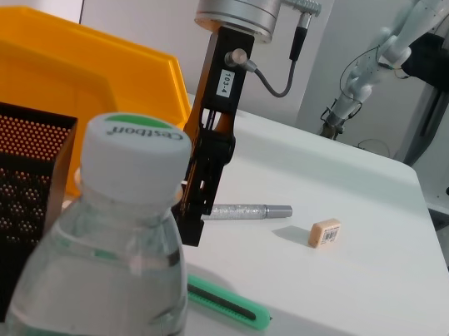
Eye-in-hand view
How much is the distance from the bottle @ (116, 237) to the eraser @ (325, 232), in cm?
about 34.6 centimetres
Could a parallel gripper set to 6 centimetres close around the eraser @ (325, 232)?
yes
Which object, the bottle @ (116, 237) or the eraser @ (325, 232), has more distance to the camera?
the eraser
